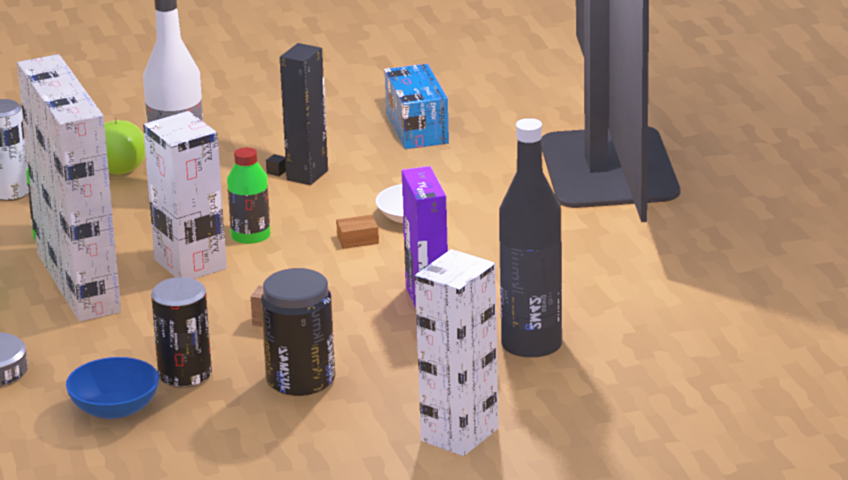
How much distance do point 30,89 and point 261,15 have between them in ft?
2.928

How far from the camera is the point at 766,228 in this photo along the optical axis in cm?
378.8

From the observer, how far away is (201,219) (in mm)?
3679

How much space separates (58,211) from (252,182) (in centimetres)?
28.4

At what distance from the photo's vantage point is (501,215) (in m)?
3.444

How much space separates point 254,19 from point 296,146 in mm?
572

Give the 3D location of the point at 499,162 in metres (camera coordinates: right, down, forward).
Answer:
(0.105, -0.108, 3.981)

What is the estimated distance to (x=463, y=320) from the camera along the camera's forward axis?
10.621ft

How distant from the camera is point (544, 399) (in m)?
3.424

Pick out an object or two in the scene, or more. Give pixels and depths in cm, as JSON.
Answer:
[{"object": "box", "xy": [304, 113], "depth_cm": 388.4}]

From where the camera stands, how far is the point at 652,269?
3699 millimetres

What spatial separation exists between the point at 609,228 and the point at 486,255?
0.584 feet

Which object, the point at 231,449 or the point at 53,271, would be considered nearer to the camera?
the point at 231,449

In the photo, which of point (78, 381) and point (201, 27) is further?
point (201, 27)

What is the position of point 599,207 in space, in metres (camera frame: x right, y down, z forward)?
(0.237, -0.044, 3.854)

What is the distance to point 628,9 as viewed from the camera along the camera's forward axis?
3.639m

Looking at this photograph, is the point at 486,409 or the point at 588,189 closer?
the point at 486,409

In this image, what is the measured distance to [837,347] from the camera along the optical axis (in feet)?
11.522
